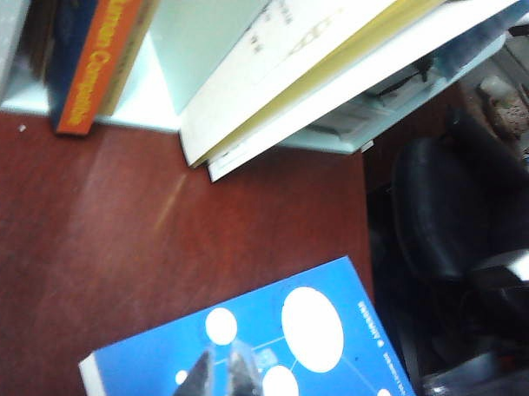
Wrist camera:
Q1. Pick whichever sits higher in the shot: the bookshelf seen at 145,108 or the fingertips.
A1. the bookshelf seen at 145,108

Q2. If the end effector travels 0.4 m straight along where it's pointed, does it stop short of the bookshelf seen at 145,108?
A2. no

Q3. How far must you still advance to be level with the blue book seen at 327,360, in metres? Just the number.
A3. 0.140

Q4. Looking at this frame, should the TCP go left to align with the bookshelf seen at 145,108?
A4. yes

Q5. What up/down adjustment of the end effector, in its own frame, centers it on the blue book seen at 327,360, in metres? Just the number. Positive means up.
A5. -0.163

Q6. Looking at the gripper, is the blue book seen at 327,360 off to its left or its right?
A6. right

